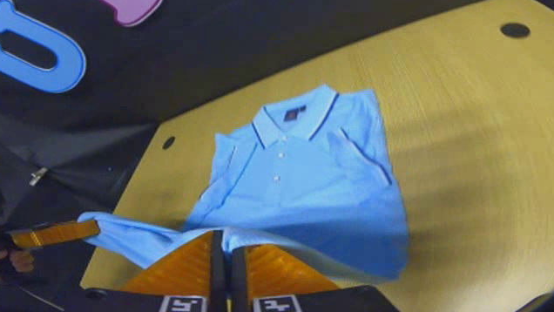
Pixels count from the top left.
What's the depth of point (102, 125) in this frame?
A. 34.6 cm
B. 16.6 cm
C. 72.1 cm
C.
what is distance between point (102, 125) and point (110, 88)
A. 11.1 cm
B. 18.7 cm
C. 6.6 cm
B.
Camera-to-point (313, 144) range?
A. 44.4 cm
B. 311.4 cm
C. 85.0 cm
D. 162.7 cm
A.
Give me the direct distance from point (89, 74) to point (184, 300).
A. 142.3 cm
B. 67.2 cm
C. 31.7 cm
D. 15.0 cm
B.
